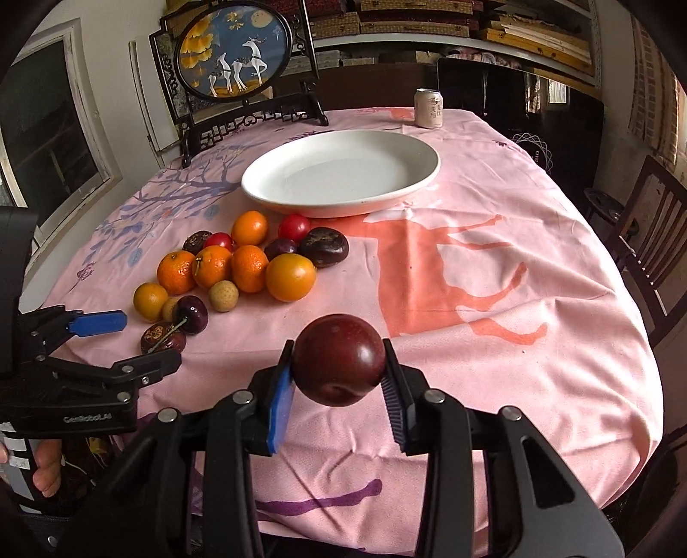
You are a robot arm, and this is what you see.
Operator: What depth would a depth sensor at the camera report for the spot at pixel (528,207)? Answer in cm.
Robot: 24.1
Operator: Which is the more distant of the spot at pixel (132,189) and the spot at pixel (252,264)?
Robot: spot at pixel (132,189)
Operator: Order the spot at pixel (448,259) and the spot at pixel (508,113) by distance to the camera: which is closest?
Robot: spot at pixel (448,259)
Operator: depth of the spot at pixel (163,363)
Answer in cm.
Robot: 13.6
